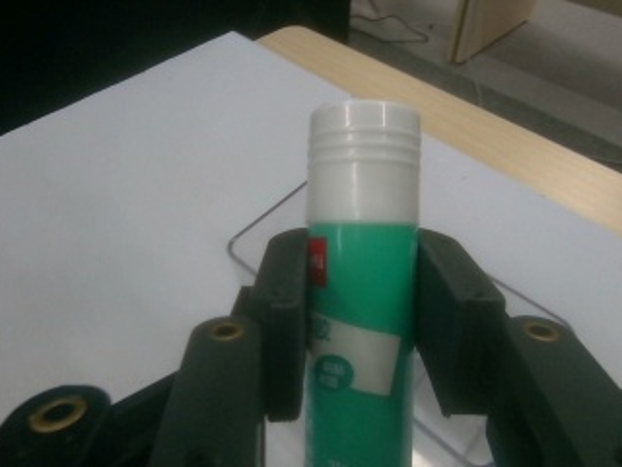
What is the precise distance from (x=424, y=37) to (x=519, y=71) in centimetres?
44.0

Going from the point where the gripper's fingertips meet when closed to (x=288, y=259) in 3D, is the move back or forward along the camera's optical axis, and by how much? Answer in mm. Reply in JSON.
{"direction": "back", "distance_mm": 30}

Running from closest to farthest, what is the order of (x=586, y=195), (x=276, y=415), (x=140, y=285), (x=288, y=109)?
(x=276, y=415), (x=140, y=285), (x=586, y=195), (x=288, y=109)

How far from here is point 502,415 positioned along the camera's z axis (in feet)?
0.21

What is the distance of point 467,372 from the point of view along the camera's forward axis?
6.8cm

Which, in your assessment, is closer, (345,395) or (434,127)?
(345,395)

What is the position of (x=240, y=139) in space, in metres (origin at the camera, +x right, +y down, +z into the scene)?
(-0.064, -0.086, 0.388)

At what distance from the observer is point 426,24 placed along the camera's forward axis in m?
1.94

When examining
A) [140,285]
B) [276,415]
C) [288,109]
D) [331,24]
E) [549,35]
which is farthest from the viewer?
[549,35]

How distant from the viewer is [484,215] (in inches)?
12.63

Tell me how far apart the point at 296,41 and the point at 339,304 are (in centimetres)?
53.2

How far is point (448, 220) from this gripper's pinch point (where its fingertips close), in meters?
0.23

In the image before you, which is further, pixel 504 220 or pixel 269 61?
pixel 269 61

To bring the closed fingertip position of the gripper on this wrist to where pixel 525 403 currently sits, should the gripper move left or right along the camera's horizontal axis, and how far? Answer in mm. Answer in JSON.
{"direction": "right", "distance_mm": 17}

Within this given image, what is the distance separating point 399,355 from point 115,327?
0.804ft

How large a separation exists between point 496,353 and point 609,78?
2.06 metres

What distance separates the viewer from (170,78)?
0.46 meters

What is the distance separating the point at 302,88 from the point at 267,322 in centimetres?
40.3

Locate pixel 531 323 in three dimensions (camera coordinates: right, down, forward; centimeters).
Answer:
(3.5, 1.5, 6.7)

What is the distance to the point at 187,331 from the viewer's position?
0.27 metres

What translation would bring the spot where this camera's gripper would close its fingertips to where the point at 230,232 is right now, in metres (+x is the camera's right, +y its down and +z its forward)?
(-0.072, -0.007, 0.207)

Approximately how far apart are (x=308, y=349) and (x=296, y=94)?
38.7 centimetres

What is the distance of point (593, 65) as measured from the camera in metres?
1.70

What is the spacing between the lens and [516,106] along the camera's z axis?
154.6 cm

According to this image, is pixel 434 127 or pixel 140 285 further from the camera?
pixel 434 127

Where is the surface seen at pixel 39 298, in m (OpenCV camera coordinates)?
(-0.183, 0.044, 0.289)

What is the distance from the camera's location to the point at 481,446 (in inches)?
8.66
